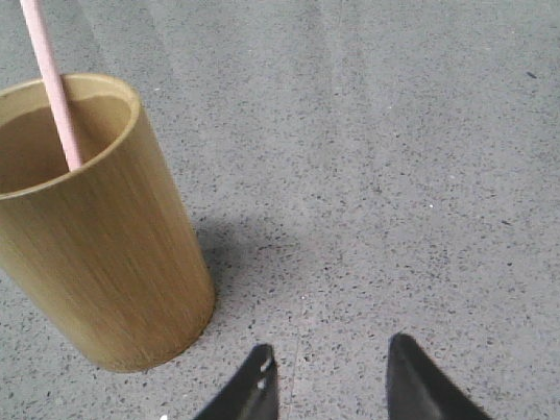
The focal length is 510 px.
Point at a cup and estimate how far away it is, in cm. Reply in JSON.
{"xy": [98, 244], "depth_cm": 20.4}
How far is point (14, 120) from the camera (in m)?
0.230
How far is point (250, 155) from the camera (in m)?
0.386
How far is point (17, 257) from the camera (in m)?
0.199
